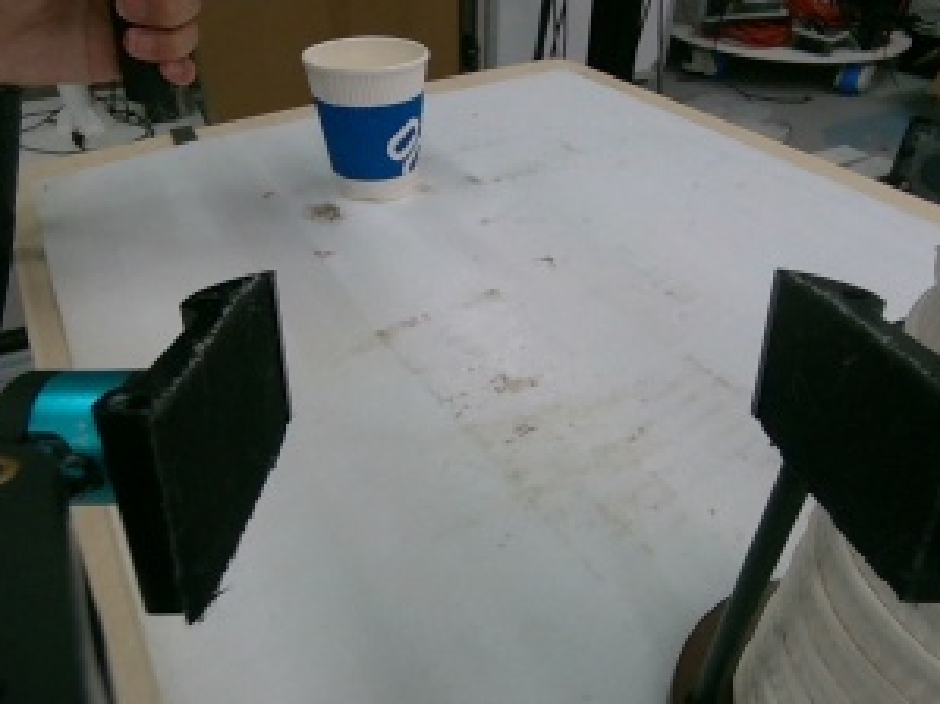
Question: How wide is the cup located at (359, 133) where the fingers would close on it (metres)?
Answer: 0.065 metres

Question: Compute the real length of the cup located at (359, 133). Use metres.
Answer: 0.110 metres

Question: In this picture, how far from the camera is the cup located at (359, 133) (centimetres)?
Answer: 44.1 centimetres

